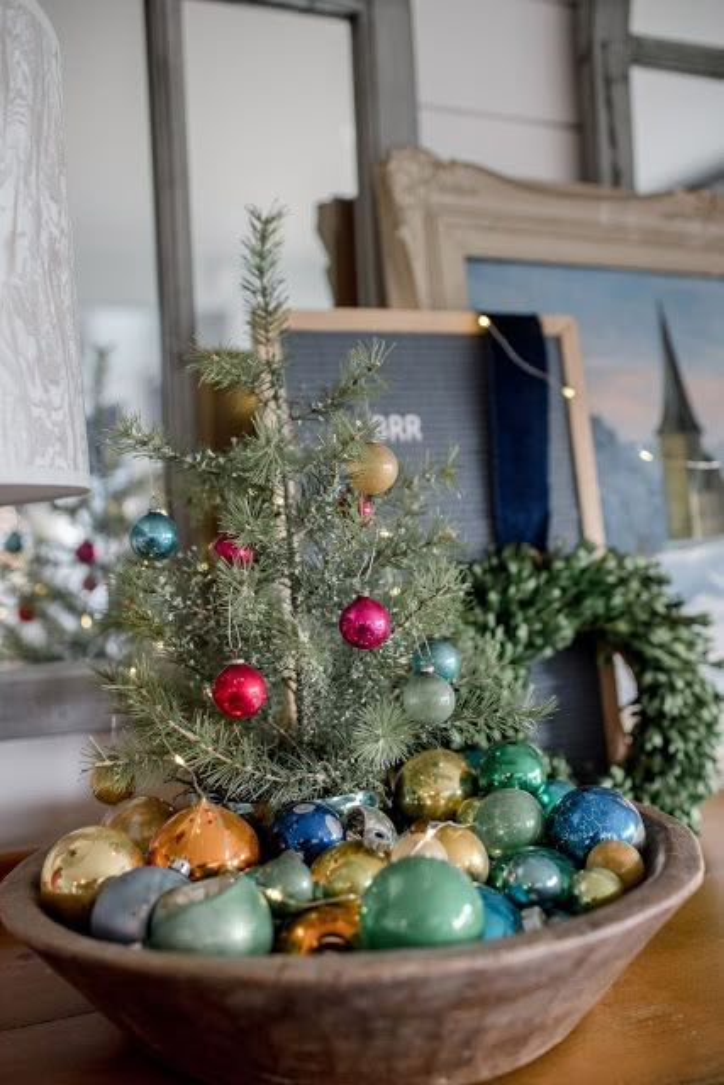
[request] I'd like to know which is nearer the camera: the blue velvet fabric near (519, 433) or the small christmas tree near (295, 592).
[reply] The small christmas tree
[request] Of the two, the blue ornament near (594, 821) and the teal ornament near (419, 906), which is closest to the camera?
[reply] The teal ornament
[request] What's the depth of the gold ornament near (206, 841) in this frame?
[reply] 94 cm
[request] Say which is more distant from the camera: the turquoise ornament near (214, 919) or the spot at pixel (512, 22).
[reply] The spot at pixel (512, 22)
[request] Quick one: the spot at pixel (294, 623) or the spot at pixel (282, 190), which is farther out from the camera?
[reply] The spot at pixel (282, 190)
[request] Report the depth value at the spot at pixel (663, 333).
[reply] 164 cm
